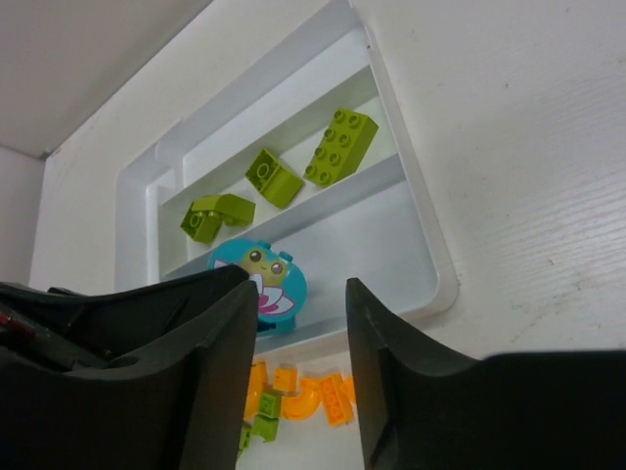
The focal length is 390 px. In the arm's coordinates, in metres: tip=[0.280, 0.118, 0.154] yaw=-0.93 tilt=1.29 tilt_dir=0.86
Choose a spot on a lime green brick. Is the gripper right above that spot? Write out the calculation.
Lime green brick: pixel (348, 136)
Where the gripper would land: (427, 319)
Offset right in the image ≈ -0.037 m
Offset up in the image ≈ 0.136 m
Image right, in the arm's axes = (cos(yaw), sin(yaw)) = (cos(-0.93), sin(-0.93)) = (0.598, -0.802)
Image up, in the arm's axes = (-sin(yaw), cos(yaw)) = (0.802, 0.598)
Move = offset right × image right + offset up × image up = -0.037 × (0.598, -0.802) + 0.136 × (0.802, 0.598) = (0.087, 0.111) m
Target = tip + move = (0.280, 0.118) + (0.087, 0.111) = (0.367, 0.229) m
Length of the move = √(0.087² + 0.111²) = 0.141 m
Lined up (within 0.02 m)? 0.141 ≥ 0.02, so no
